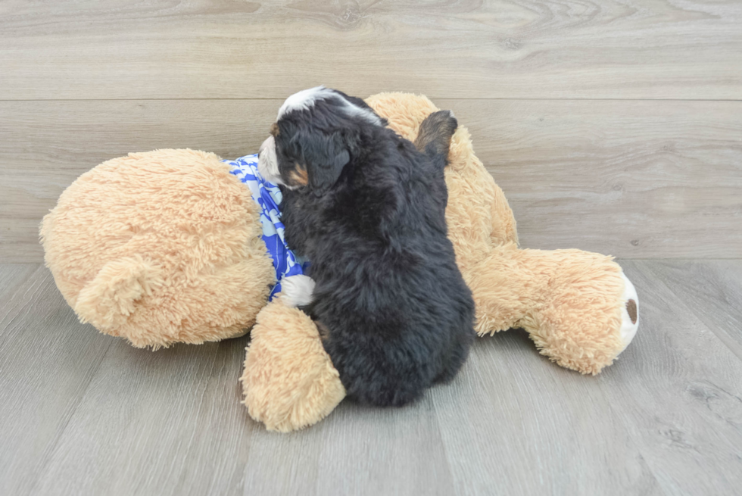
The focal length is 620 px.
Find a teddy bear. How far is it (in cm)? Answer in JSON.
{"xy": [226, 270], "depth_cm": 57.9}
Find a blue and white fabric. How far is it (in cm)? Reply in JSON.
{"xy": [269, 219], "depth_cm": 60.2}
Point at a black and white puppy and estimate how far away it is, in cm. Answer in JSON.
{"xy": [370, 243], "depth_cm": 53.7}
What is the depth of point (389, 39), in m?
0.693
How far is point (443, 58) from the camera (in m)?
0.705
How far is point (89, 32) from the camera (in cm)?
67.6
